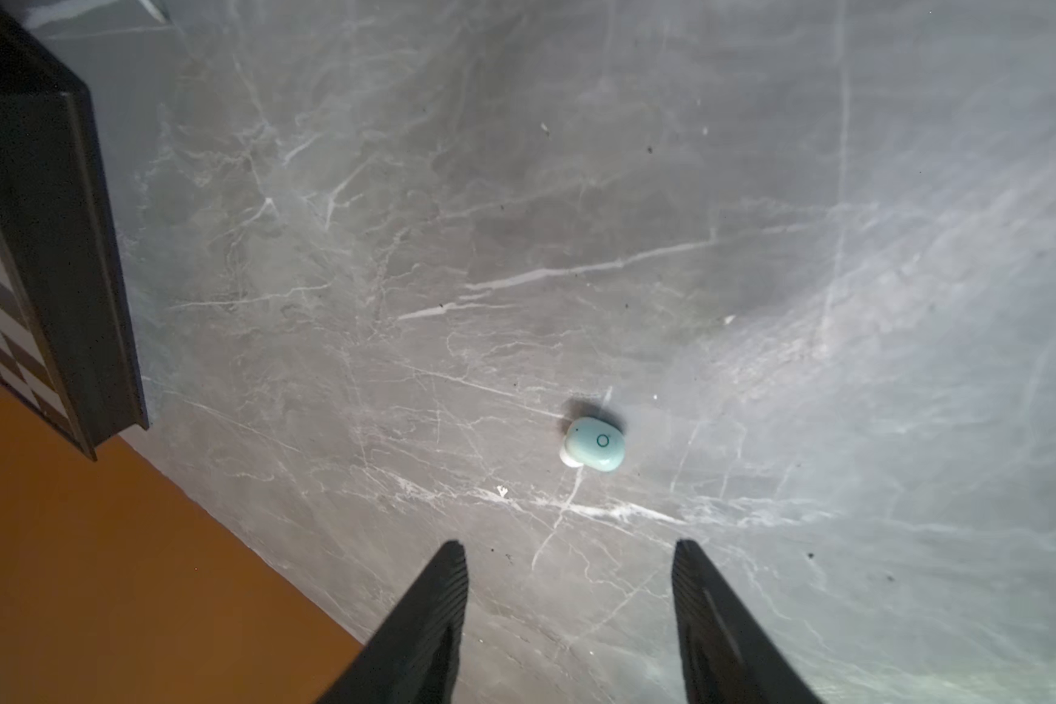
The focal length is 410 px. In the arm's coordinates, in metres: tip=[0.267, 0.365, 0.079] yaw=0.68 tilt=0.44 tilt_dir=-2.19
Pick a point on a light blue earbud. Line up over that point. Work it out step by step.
Light blue earbud: at (593, 443)
Spot straight below the gripper: (634, 394)
Error right in the picture ≈ -0.009 m
Error up in the picture ≈ -0.014 m
Picture right, in the arm's axes = (cos(yaw), sin(yaw)) = (cos(0.68), sin(0.68)) = (0.778, 0.629)
Picture up, in the arm's axes = (-sin(yaw), cos(yaw)) = (-0.629, 0.778)
Move = error right × picture right + error up × picture up = -0.009 × (0.778, 0.629) + (-0.014) × (-0.629, 0.778) = (0.002, -0.017) m
Target = tip + move = (0.267, 0.365) + (0.002, -0.017) = (0.269, 0.348) m
Length of the move = √(0.002² + (-0.017)²) = 0.017 m
Already lined up (within 0.02 m)? 0.017 < 0.02, so yes
